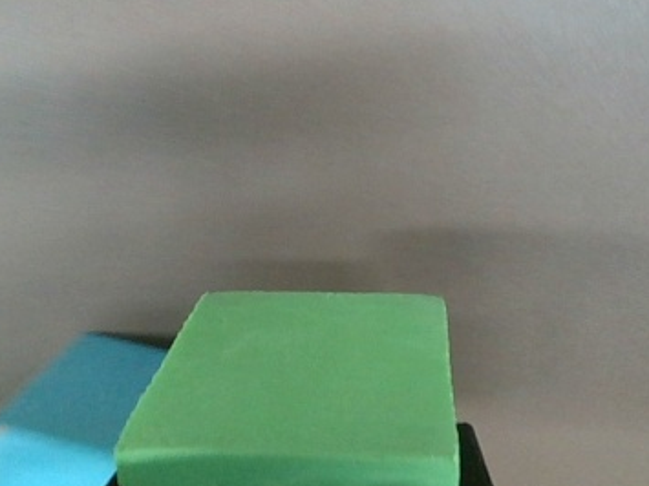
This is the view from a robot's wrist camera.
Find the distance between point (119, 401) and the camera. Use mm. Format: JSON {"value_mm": 220}
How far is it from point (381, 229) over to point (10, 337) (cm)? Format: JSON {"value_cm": 13.8}
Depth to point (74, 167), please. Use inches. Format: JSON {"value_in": 9.2}
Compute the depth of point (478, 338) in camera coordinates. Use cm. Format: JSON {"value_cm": 23.3}
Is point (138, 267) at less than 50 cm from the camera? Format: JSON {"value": true}
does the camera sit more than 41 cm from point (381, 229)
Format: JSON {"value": false}
